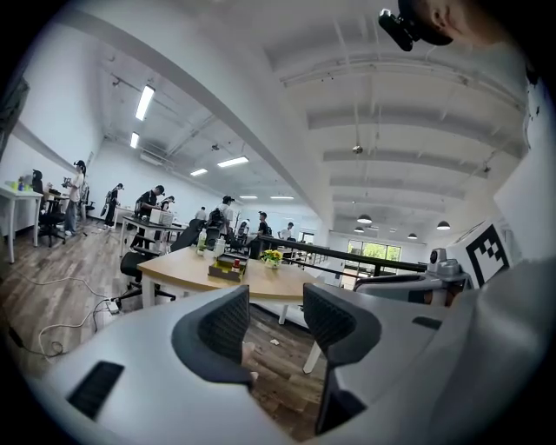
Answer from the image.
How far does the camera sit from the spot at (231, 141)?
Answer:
355.4 centimeters
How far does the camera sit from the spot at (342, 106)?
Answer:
188.1 centimeters
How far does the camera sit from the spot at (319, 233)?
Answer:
552.8 centimeters
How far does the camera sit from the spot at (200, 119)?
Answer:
251.6 centimeters
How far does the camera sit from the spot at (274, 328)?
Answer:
125.0 centimeters
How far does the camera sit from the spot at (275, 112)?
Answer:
160.2 centimeters
